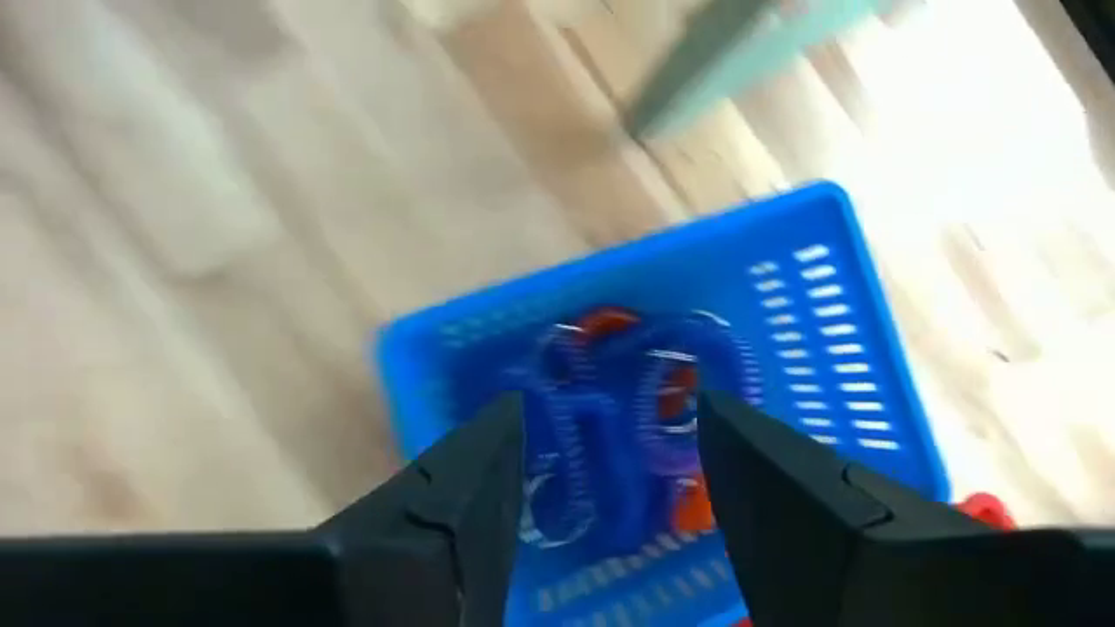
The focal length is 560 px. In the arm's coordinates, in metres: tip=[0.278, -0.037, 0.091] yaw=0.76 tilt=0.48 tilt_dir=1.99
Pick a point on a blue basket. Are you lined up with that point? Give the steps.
Blue basket: pixel (819, 314)
Spot straight below the gripper: (563, 391)
Gap right in the image ≈ 0.093 m
Gap up in the image ≈ 0.026 m
Image right, in the arm's axes = (cos(yaw), sin(yaw)) = (cos(0.76), sin(0.76)) = (0.725, 0.689)
Image up, in the arm's axes = (-sin(yaw), cos(yaw)) = (-0.689, 0.725)
Move = gap right × image right + gap up × image up = 0.093 × (0.725, 0.689) + 0.026 × (-0.689, 0.725) = (0.050, 0.083) m
New position = tip + move = (0.278, -0.037) + (0.050, 0.083) = (0.328, 0.046) m
Length of the move = √(0.050² + 0.083²) = 0.097 m
Lined up (within 0.02 m)? 0.097 ≥ 0.02, so no
